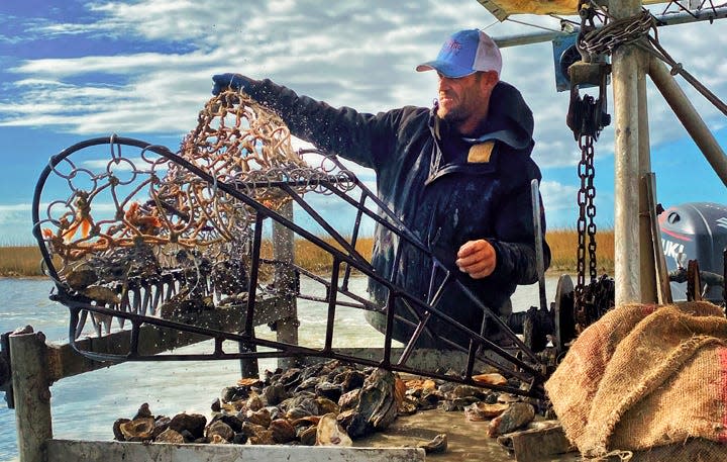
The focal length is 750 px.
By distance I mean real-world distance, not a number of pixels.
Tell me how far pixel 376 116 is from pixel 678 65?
2205 mm

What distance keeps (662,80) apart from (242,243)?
2.05 meters

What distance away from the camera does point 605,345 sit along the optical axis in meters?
2.51

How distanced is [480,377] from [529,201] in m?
1.07

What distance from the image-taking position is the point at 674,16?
4.90 m

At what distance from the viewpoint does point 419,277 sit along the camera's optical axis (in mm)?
4746

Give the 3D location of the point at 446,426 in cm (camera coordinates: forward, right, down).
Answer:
(358, 40, 92)

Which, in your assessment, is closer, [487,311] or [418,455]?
[418,455]

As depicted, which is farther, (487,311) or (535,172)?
(535,172)

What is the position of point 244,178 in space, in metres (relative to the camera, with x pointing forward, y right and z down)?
(3.36, -0.53, -0.23)

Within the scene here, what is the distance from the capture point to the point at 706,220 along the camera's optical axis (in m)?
5.84

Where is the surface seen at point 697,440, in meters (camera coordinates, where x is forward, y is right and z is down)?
(2.19, 0.97, 0.61)

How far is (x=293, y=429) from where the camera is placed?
343 centimetres

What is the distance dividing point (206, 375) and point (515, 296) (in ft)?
9.59

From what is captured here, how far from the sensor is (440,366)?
188 inches

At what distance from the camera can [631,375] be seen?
2.37 m

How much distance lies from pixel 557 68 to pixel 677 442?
3.27 metres

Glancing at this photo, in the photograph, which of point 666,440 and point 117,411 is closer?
point 666,440

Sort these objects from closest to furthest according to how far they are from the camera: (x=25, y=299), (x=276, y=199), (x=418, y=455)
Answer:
1. (x=418, y=455)
2. (x=276, y=199)
3. (x=25, y=299)

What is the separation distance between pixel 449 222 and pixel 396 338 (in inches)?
44.7

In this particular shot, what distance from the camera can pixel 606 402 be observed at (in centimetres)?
237

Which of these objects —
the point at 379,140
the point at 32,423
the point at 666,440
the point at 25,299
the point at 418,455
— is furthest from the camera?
the point at 25,299

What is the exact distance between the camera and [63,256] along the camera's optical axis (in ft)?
9.50
